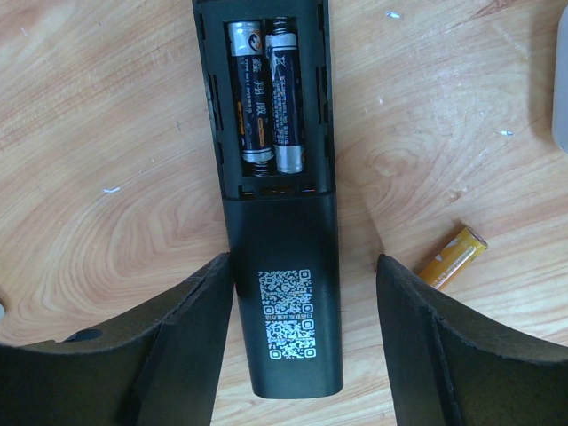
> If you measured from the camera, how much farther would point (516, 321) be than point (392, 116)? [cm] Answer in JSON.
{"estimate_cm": 2.5}
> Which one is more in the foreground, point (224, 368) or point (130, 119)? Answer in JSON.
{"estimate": "point (130, 119)"}
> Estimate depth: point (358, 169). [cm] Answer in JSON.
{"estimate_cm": 13.6}
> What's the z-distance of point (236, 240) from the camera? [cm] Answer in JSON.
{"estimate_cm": 13.6}
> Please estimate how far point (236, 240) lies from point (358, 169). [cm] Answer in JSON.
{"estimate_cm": 5.0}
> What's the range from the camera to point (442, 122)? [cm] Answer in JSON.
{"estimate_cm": 12.6}
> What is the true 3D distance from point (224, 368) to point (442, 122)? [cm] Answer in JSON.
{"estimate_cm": 14.1}
